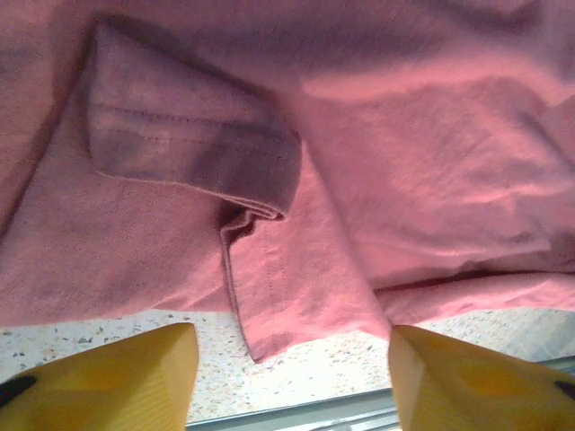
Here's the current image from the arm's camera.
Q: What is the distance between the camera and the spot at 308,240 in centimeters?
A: 15.4
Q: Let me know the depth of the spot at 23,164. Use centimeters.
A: 10.4
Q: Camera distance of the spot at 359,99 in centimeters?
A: 12.7
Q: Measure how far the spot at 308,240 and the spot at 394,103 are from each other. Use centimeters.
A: 6.6
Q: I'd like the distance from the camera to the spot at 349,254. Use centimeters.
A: 16.7
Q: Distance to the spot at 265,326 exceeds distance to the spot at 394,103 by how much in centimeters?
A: 5.0
